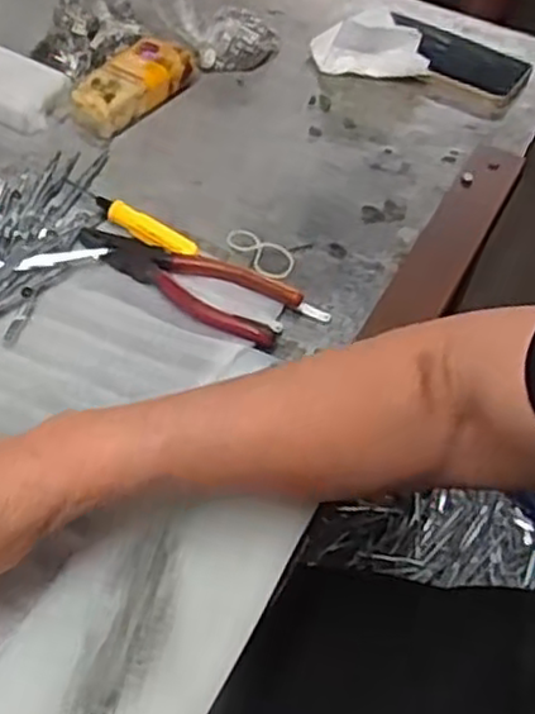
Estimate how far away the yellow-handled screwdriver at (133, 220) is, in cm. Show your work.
Opposite edges: (82, 198), (199, 253)
True span across the line of sight ≈ 8.9 cm
Span in pixels = √((199 - 82)² + (253 - 198)²) = 129 px
Focal length ≈ 830 px
Depth = focal length · true span / span in pixels = 830 · 8.9 / 129 = 57.3 cm
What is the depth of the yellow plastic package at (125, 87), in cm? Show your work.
Opposite edges: (77, 124), (183, 46)
True span across the line of sight ≈ 10.5 cm
Span in pixels = √((183 - 77)² + (124 - 46)²) = 132 px
Depth = focal length · true span / span in pixels = 830 · 10.5 / 132 = 66.0 cm
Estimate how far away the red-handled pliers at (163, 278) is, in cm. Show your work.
Opposite edges: (85, 246), (278, 332)
True span across the line of sight ≈ 13.6 cm
Span in pixels = √((278 - 85)² + (332 - 246)²) = 211 px
Depth = focal length · true span / span in pixels = 830 · 13.6 / 211 = 53.5 cm
